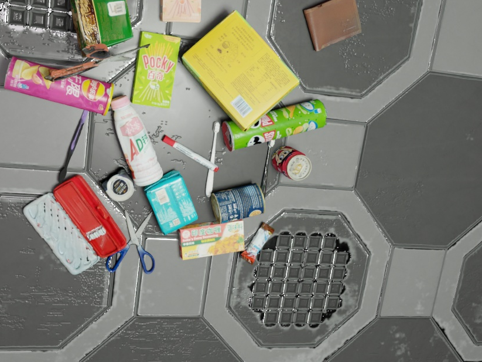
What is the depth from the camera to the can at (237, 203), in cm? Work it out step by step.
Edges: (212, 209), (264, 197)
True size parallel to the image plane: about 12.4 cm
Apparent size = sqrt((264 - 212)^2 + (209 - 197)^2) = 53 px
Focal length: about 540 px
Depth = focal length * true size / apparent size = 540 * 12.4 / 53 = 126.3 cm
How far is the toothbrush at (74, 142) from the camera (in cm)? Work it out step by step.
Edges: (85, 110), (58, 183)
True size parallel to the image plane: about 17.0 cm
Apparent size = sqrt((85 - 58)^2 + (183 - 110)^2) = 78 px
Depth = focal length * true size / apparent size = 540 * 17.0 / 78 = 117.7 cm
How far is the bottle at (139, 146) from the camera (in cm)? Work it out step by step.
Edges: (117, 96), (151, 184)
True size parallel to the image plane: about 20.5 cm
Apparent size = sqrt((151 - 117)^2 + (184 - 96)^2) = 94 px
Depth = focal length * true size / apparent size = 540 * 20.5 / 94 = 117.8 cm
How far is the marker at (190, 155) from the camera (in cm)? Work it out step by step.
Edges: (162, 137), (217, 170)
True size parallel to the image plane: about 14.6 cm
Apparent size = sqrt((217 - 162)^2 + (170 - 137)^2) = 64 px
Depth = focal length * true size / apparent size = 540 * 14.6 / 64 = 123.2 cm
